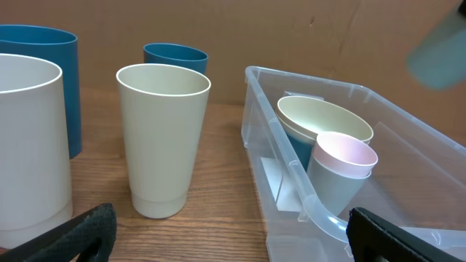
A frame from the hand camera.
Between saying the blue cup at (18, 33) is on the photo's right and saying it is on the photo's left, which is accurate, the first or the second? -> the second
Which way would a fan aimed from the blue cup at the cream tumbler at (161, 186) push the air, right or left as seen by the camera? -> right
Reading the photo as a north-up map, which of the cream tumbler or the blue cup would you reach first when walking in from its southern edge? -> the cream tumbler
